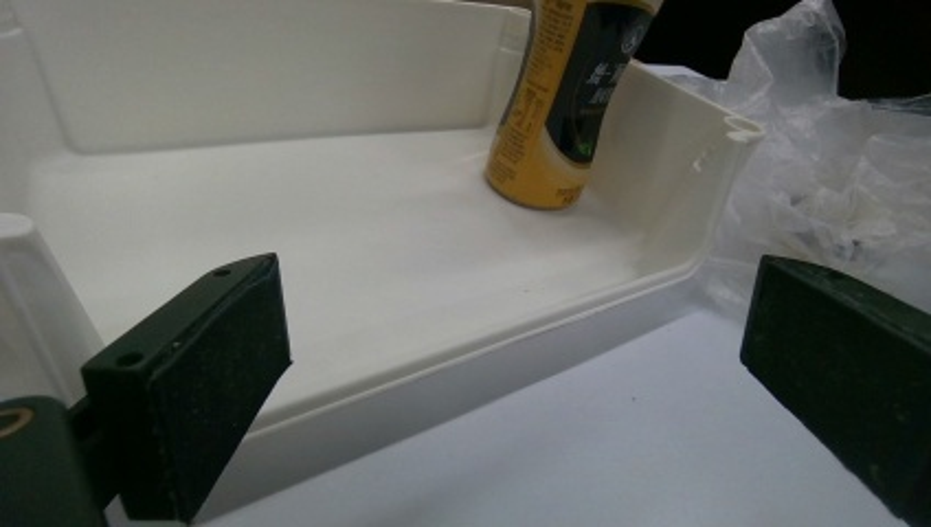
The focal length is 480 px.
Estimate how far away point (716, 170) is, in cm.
20.4
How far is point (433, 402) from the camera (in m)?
0.17
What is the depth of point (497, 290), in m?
0.22
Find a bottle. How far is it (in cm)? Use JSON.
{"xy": [587, 36], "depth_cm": 22.4}
